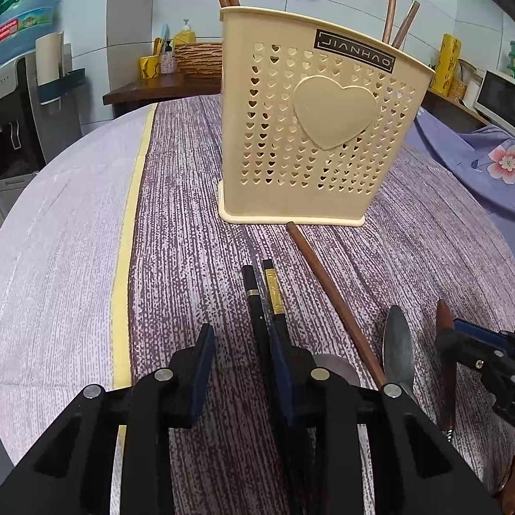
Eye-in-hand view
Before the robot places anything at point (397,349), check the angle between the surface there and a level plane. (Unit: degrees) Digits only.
6
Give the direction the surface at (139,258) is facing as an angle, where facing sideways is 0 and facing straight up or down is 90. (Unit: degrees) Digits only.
90
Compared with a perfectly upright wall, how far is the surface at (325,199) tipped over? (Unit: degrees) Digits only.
3
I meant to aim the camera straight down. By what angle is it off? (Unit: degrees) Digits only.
40
